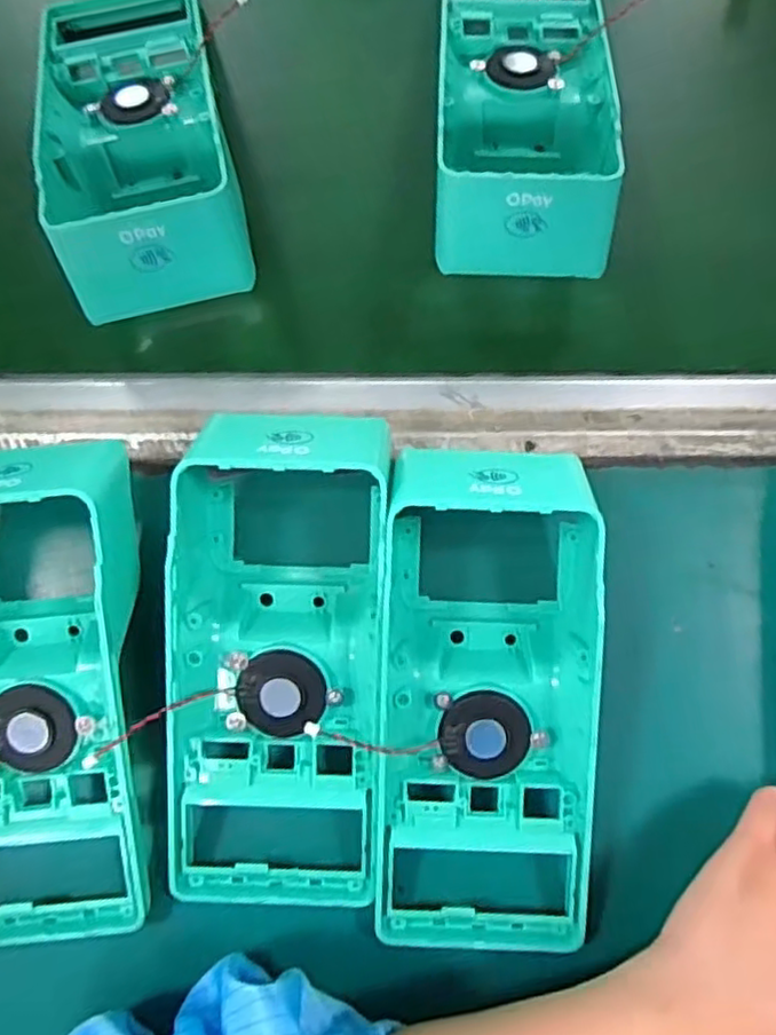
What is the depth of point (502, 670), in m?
0.27
